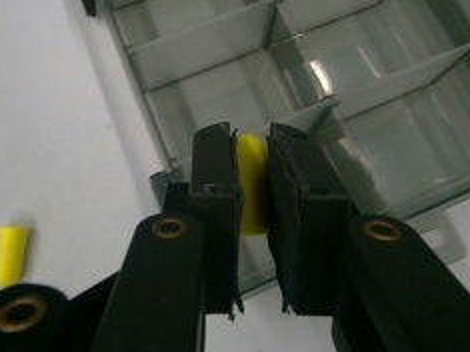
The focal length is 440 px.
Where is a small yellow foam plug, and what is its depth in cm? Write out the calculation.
Location: (251, 149)
Edge pixels: (252, 135), (252, 235)
Apparent span = 235 - 135 = 100 px
Physical span ≈ 2.2 cm
Distance = focal length · physical span / apparent span = 440 · 2.2 / 100 = 9.7 cm
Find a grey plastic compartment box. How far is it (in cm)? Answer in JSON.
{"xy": [395, 19], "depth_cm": 21.5}
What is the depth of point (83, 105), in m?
0.207
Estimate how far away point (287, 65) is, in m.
0.198
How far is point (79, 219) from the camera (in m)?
0.192
